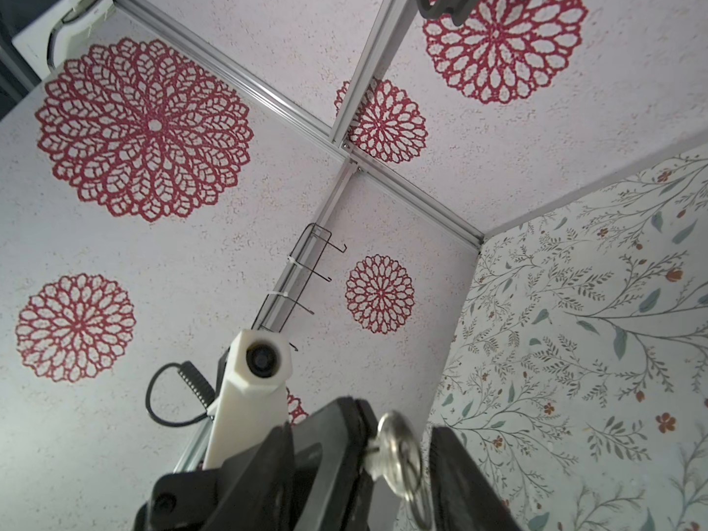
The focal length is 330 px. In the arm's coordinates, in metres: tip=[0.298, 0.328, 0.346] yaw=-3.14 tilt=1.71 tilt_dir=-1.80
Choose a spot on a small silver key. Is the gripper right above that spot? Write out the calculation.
Small silver key: at (392, 460)
Spot straight below the gripper: (379, 457)
Gap right in the image: about 0.004 m
Gap up in the image: about -0.004 m
Image right, in the arm's axes = (cos(yaw), sin(yaw)) = (cos(-3.14), sin(-3.14)) = (-1.000, -0.002)
Image up, in the arm's axes = (-sin(yaw), cos(yaw)) = (0.002, -1.000)
Move = gap right * image right + gap up * image up = 0.004 * (-1.000, -0.002) + (-0.004) * (0.002, -1.000) = (-0.004, 0.004) m
Target = tip + move = (0.298, 0.328) + (-0.004, 0.004) = (0.294, 0.332) m
Length of the move = sqrt((-0.004)^2 + 0.004^2) = 0.006 m
Lined up (within 0.02 m)? 0.006 < 0.02, so yes
